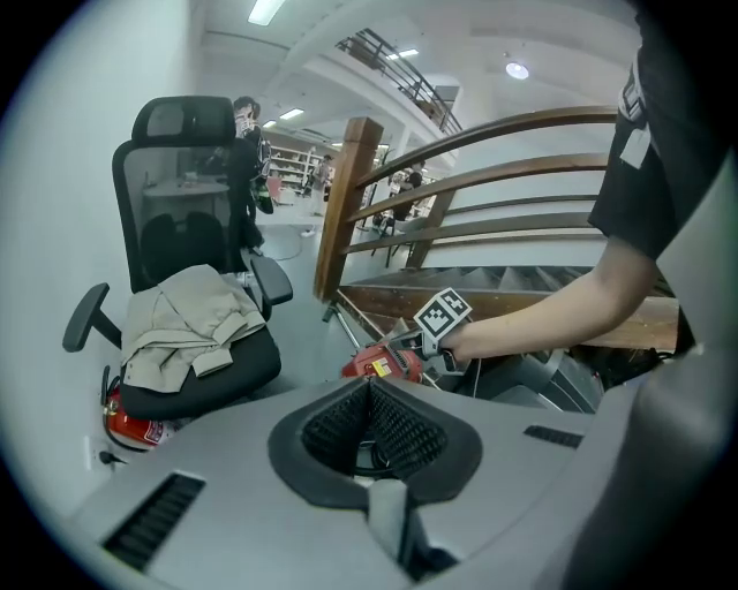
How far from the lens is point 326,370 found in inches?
38.54

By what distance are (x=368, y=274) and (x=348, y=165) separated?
4.390 ft

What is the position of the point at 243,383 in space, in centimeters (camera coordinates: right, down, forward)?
(-34.2, 25.0, 39.3)

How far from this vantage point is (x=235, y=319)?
1.520 ft

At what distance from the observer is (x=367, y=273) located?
6.937 ft

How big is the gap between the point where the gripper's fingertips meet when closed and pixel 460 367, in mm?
311

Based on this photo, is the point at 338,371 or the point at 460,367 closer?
the point at 460,367

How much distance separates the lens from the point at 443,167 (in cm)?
381.0

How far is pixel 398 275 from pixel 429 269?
23.91 inches

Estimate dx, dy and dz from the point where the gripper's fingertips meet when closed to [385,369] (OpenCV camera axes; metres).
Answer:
(0.057, 0.218, 0.479)

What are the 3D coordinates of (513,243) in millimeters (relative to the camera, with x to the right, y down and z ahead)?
(1536, -522, 1483)

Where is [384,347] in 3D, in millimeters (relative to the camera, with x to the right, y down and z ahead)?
(67, 212, 661)

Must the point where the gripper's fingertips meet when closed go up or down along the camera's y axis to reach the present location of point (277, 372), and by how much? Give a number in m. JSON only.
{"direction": "down", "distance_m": 0.189}

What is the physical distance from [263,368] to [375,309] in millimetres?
883

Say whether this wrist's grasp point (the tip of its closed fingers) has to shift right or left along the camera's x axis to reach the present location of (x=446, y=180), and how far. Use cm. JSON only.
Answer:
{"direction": "right", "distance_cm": 31.7}

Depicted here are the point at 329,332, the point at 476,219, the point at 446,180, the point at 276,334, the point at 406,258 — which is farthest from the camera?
the point at 406,258

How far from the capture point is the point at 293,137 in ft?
13.300

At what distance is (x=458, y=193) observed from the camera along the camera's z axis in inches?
72.02

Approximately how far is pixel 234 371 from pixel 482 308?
0.992 m

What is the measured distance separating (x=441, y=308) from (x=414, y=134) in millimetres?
4455

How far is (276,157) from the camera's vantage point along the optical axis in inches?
163.65

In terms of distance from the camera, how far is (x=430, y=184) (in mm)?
661

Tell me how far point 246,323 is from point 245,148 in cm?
63.0

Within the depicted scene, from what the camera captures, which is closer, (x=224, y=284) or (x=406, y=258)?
(x=224, y=284)

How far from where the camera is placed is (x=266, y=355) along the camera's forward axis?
0.466 metres

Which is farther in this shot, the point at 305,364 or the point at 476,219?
the point at 476,219

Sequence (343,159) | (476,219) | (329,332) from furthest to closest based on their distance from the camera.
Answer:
1. (476,219)
2. (329,332)
3. (343,159)
